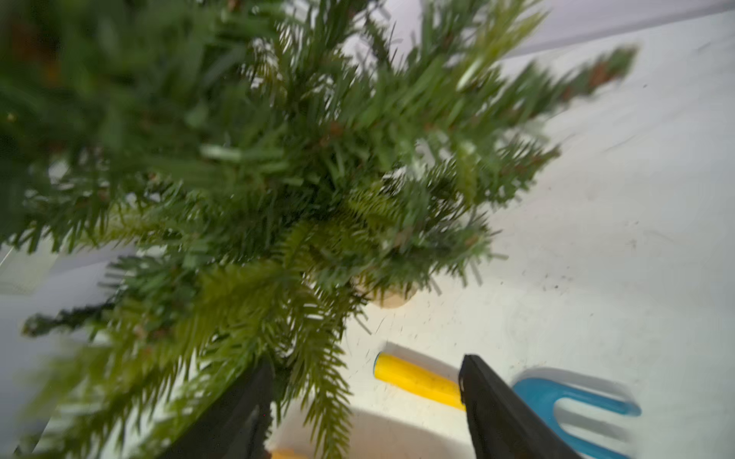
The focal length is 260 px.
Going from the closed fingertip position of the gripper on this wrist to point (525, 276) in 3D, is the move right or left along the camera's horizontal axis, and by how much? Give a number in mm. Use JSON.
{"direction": "right", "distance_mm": 168}

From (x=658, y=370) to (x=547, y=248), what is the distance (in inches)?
4.55

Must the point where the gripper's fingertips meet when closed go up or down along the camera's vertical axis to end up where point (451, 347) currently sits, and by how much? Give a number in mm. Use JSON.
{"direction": "down", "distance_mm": 69}

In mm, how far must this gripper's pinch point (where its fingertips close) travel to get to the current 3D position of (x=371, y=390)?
223

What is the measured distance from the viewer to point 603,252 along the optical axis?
0.250 m

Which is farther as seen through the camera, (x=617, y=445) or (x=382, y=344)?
(x=382, y=344)

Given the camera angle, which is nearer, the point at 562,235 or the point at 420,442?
the point at 420,442

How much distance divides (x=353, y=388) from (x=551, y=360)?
0.199 metres

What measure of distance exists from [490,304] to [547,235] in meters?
0.092

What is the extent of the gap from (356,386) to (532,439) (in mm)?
266

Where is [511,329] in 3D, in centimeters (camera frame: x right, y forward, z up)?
(14.7, 25.5, -9.7)

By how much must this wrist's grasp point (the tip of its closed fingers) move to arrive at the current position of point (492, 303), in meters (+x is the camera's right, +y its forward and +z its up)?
(0.135, 0.175, -0.027)

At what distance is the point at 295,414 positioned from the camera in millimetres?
305

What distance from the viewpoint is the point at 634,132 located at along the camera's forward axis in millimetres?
280

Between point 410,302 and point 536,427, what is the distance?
0.804ft

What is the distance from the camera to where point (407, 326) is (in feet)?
0.968

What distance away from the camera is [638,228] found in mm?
246

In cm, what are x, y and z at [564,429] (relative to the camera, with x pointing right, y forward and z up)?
(16.3, 20.8, -15.5)

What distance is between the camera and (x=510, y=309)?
0.262 metres

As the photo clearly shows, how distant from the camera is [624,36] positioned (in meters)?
0.330

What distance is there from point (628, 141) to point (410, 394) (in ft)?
1.132

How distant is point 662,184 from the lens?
25.2 centimetres

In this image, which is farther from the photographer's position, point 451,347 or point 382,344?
point 382,344

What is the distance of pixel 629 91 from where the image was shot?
0.299 meters

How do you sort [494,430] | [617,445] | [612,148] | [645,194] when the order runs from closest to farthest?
[494,430] → [617,445] → [645,194] → [612,148]

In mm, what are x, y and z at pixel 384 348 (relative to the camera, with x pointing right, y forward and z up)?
(25, 295, -133)

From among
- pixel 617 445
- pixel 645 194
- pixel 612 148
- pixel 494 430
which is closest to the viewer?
pixel 494 430
